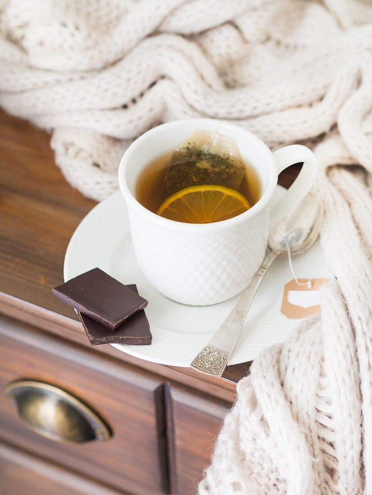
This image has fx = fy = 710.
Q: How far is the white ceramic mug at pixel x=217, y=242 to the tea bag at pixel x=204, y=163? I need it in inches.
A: Approx. 3.0 inches.
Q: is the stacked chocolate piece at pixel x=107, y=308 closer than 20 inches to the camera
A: Yes.
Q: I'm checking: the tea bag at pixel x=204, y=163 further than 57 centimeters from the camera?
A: No.
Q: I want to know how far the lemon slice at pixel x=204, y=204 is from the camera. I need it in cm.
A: Approx. 41.1 centimeters.
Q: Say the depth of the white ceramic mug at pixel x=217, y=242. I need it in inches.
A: Approx. 14.3 inches.
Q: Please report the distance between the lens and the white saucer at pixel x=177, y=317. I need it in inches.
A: Approx. 15.4 inches.
